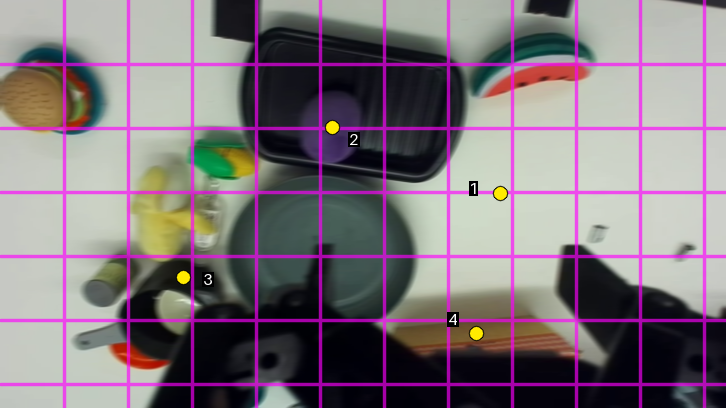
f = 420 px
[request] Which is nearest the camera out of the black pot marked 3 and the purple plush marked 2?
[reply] the purple plush
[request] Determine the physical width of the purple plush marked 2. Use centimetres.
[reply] 6.8 cm
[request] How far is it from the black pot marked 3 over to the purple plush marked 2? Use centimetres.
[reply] 28.9 cm
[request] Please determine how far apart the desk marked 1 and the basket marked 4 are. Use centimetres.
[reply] 20.9 cm
